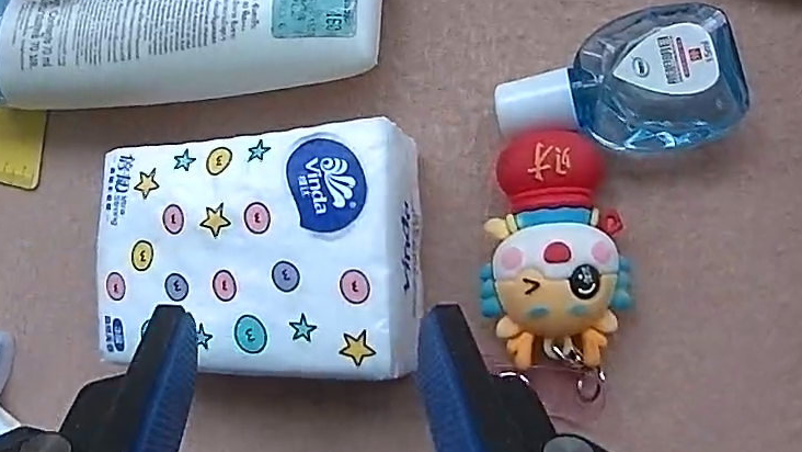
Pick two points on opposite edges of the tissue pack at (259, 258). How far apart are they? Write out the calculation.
Real size: about 4.8 cm
Endpoints: (259, 134), (259, 375)
Apparent size = 375 - 134 = 241 px
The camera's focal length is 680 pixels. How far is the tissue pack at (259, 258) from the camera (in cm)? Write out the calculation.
Depth = focal length * real size / apparent size = 680 * 4.8 / 241 = 13.5 cm
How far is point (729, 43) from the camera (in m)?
0.11
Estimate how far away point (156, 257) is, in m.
0.14
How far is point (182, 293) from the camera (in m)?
0.14
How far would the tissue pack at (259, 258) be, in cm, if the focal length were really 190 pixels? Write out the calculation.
Depth = focal length * real size / apparent size = 190 * 4.8 / 241 = 3.8 cm
